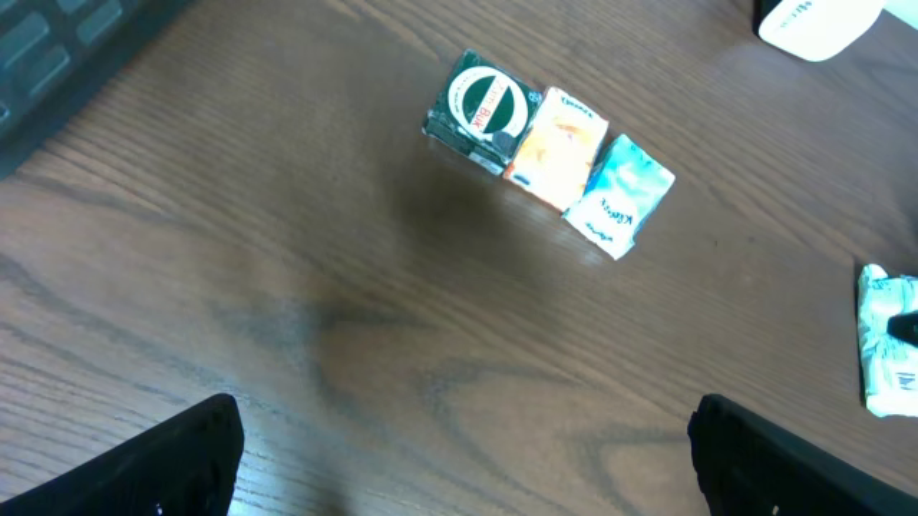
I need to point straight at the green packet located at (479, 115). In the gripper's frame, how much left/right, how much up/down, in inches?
0.5 inches right, 0.9 inches up
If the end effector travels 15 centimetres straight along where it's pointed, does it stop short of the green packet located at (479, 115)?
yes
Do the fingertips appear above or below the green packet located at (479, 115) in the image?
below
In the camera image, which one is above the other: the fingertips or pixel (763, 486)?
the fingertips
